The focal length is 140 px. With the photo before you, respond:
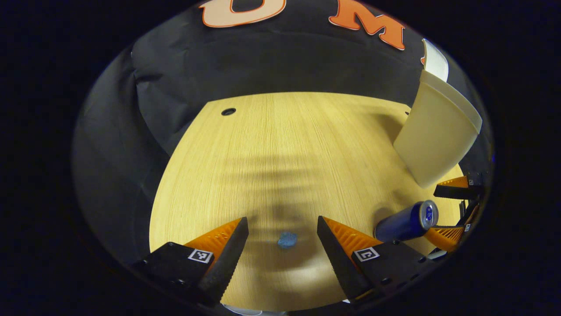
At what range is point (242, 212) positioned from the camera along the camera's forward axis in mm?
196

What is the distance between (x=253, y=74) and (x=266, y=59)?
75 millimetres

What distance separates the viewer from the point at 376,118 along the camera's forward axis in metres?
0.36

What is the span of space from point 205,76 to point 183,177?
377 millimetres

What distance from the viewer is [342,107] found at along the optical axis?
39.2 centimetres

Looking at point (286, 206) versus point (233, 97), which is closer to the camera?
point (286, 206)

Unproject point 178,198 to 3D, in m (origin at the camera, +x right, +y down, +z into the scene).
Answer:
(-0.193, 0.078, 0.206)

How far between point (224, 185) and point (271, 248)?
5.48 inches

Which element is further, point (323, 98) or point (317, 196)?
point (323, 98)

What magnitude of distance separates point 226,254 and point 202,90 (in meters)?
0.53

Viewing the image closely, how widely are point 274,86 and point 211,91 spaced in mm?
226

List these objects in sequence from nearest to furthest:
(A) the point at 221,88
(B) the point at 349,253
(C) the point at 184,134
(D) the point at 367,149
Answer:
(B) the point at 349,253 → (D) the point at 367,149 → (C) the point at 184,134 → (A) the point at 221,88

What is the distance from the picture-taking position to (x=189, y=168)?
25.0 cm

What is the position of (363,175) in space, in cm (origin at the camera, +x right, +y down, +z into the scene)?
(15.8, 2.9, 23.2)

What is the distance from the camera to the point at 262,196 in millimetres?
214

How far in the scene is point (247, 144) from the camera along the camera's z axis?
0.30 meters

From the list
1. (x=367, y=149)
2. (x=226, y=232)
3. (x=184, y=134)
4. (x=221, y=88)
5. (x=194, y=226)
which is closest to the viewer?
(x=226, y=232)

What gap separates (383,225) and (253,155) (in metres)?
0.28

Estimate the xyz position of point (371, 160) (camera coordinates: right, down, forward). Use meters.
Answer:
(0.193, -0.002, 0.253)

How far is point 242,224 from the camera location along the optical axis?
0.419 ft

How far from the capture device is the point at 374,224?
0.17 meters

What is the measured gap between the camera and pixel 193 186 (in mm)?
224
